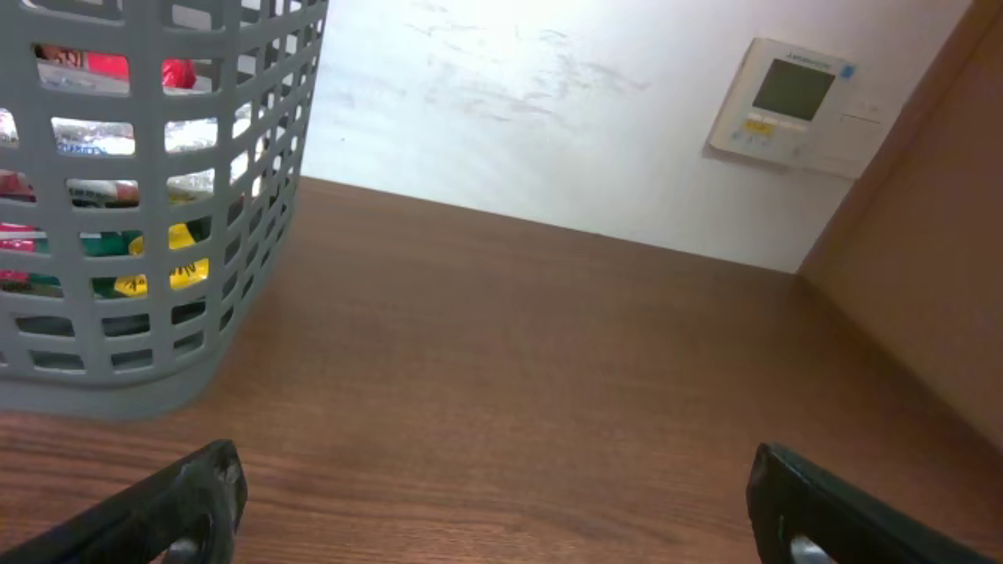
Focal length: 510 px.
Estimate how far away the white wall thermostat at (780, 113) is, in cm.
54.9
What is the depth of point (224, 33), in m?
0.183
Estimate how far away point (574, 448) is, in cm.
33.8
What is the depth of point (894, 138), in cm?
60.9
